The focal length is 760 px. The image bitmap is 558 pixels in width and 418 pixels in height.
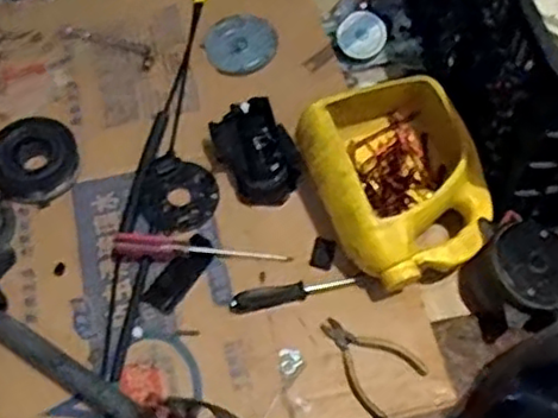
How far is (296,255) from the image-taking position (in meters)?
0.874

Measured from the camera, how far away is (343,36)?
1032 mm

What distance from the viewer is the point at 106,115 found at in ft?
3.302

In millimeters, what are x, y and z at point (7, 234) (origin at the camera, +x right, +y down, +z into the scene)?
(-323, 31, 911)

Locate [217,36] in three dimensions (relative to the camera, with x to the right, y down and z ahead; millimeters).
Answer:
(-87, -244, 1073)

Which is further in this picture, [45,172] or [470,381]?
[45,172]

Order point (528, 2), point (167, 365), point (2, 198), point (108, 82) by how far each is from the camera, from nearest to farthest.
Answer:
1. point (528, 2)
2. point (167, 365)
3. point (2, 198)
4. point (108, 82)

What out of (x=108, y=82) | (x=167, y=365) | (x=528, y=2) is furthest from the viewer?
(x=108, y=82)

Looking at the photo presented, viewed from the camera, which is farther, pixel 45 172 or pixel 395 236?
pixel 45 172

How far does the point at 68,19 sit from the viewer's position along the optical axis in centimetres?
109.0

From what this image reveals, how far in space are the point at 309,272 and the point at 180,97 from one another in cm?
31.6

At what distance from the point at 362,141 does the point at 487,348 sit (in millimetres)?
291

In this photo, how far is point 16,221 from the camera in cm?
91.8

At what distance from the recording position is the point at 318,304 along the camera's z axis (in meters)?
0.843

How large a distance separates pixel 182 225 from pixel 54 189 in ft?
0.573

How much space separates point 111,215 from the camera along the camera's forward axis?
3.011ft

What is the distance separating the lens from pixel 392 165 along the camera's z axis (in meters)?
0.919

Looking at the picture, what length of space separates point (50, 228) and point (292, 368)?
340 millimetres

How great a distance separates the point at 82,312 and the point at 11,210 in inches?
6.70

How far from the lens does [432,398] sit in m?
0.805

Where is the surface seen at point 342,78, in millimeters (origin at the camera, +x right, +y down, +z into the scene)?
(85, -176, 1026)

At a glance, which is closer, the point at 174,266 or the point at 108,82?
the point at 174,266

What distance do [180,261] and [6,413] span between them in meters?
0.243
